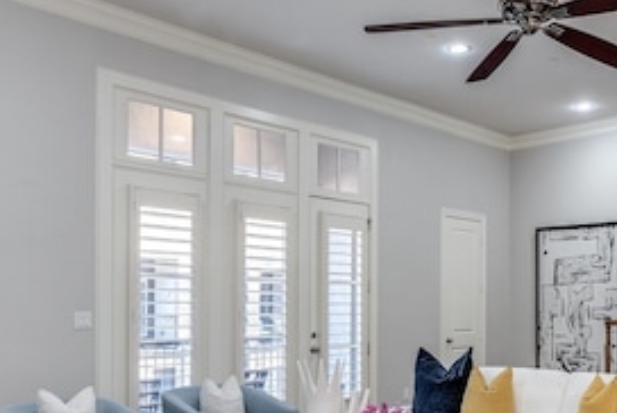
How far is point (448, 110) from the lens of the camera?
23.2ft

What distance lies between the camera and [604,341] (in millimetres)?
6667

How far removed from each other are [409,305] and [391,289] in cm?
30

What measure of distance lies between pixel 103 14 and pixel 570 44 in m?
3.18

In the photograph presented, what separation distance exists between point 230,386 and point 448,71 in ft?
10.2

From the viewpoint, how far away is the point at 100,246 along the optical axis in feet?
16.5

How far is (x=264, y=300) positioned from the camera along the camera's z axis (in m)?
5.74

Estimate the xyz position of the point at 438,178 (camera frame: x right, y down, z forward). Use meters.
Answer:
(1.37, -0.29, 7.27)

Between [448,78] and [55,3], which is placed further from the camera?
[448,78]

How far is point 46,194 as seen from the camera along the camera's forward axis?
193 inches

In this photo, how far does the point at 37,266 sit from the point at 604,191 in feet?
17.4

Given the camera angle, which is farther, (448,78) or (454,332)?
(454,332)

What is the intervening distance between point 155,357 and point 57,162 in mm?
1434

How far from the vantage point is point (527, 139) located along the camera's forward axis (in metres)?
7.86

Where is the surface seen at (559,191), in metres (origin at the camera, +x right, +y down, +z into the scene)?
(2.78, -0.18, 7.49)

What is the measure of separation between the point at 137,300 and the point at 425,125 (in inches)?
137

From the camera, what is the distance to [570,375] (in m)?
4.27

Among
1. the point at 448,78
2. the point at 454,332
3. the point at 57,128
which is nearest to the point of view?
the point at 57,128

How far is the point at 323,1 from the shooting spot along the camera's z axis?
190 inches

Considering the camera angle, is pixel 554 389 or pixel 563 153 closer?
pixel 554 389

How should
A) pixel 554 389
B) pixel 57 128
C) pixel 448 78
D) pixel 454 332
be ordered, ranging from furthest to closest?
1. pixel 454 332
2. pixel 448 78
3. pixel 57 128
4. pixel 554 389

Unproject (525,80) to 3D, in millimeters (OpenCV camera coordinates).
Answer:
(1868, -1075, 5963)

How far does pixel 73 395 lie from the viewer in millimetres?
4805
